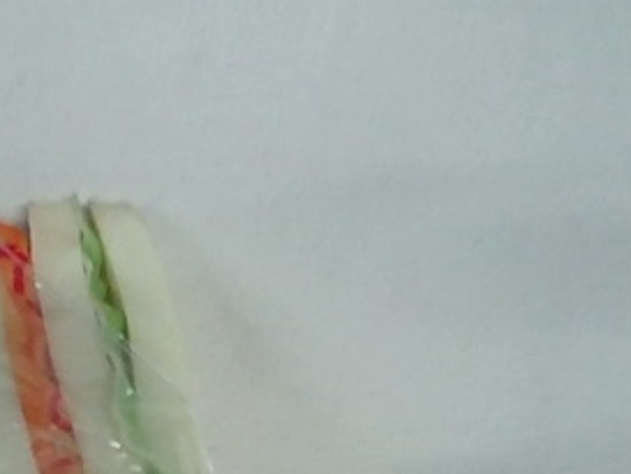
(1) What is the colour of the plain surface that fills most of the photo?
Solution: The surface is a pale greyish white.
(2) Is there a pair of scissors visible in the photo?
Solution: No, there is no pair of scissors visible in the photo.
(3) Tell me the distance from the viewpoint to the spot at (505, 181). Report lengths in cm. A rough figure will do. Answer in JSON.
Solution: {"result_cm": 26}
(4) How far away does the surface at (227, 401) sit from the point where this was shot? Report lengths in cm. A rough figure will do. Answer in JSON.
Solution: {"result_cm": 24}
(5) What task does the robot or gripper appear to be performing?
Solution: Possibly handling a wrapped food item.
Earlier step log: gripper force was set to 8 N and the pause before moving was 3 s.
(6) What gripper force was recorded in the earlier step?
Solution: The recorded gripper force was 8 N.
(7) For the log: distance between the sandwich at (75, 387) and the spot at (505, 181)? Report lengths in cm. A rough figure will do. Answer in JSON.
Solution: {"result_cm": 14}
